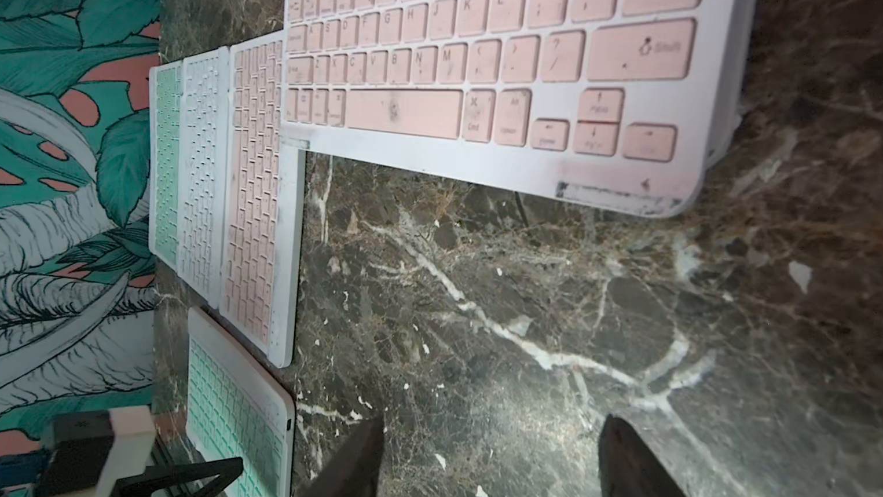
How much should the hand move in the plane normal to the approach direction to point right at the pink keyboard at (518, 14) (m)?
right 0.009 meters and up 0.085 meters
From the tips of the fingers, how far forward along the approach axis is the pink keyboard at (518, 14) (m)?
0.086 meters
